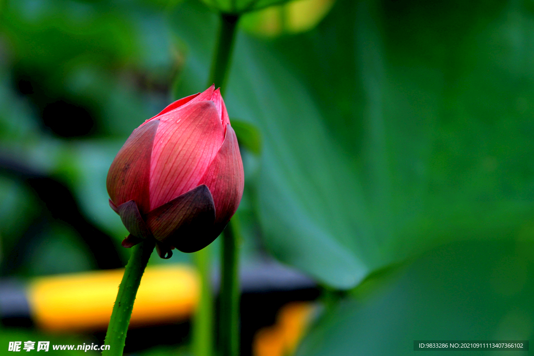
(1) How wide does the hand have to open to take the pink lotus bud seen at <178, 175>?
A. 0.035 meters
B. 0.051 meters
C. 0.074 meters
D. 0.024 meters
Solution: C. 0.074 meters
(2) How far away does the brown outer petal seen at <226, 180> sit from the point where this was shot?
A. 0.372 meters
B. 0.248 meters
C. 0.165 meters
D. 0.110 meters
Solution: A. 0.372 meters
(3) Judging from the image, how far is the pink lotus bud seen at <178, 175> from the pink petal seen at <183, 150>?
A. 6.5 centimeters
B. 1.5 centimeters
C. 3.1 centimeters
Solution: B. 1.5 centimeters
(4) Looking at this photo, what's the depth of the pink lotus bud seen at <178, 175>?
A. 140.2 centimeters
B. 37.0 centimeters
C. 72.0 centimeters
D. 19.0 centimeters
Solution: B. 37.0 centimeters
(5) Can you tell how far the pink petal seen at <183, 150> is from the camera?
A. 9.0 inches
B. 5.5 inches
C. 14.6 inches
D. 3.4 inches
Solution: C. 14.6 inches
